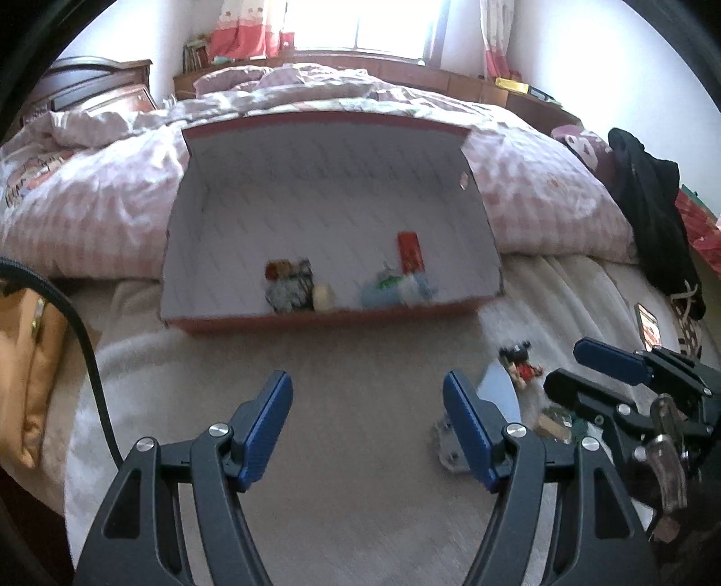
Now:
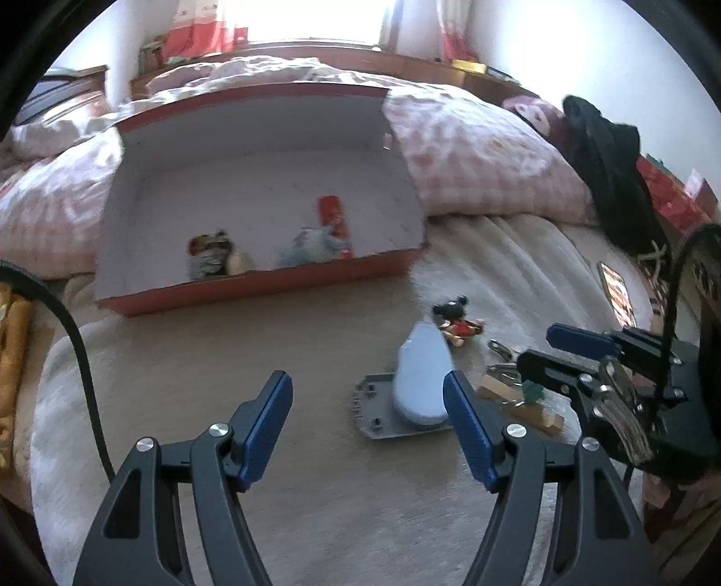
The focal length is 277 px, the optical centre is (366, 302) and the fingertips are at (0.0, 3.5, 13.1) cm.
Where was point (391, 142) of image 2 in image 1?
[467, 182]
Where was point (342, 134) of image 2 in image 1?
[419, 167]
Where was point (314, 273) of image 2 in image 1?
[398, 313]
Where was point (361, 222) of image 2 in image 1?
[438, 263]
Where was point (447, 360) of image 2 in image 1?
[515, 401]
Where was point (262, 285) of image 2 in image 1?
[345, 321]
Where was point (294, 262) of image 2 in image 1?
[380, 300]
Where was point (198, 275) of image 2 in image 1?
[285, 306]
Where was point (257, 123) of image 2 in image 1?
[336, 148]
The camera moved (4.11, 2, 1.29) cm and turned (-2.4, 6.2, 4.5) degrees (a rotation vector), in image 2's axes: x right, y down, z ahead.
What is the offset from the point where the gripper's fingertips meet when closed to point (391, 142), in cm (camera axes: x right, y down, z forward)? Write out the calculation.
In image 1: (467, 182)
Lens distortion: too large to triangulate
Depth: about 24.1 cm
Right of the camera: about 2.5 cm
Down from the camera: about -15.9 cm
From the fingertips = (right, down, depth) - fingertips = (2.5, -15.9, 24.1) - (0.0, 3.5, 13.1) = (2.5, -19.4, 11.0) cm
If I closed now, would that point be between the fingertips? no
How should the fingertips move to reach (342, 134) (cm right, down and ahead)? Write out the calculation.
In image 1: (419, 167)
Lens distortion: too large to triangulate
Depth: about 26.0 cm
Right of the camera: about -2.6 cm
Down from the camera: about -18.3 cm
From the fingertips = (right, down, depth) - fingertips = (-2.6, -18.3, 26.0) - (0.0, 3.5, 13.1) = (-2.6, -21.8, 12.9) cm
If I closed now, would that point be between the fingertips? no
